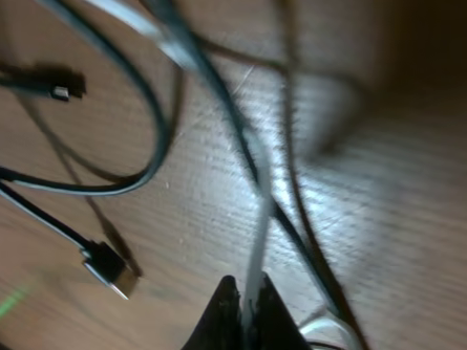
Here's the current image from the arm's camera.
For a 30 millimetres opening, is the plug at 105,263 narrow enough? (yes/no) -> yes
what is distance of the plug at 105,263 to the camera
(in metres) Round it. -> About 0.17 metres from the camera.
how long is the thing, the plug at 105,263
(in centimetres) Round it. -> Approximately 3 centimetres.
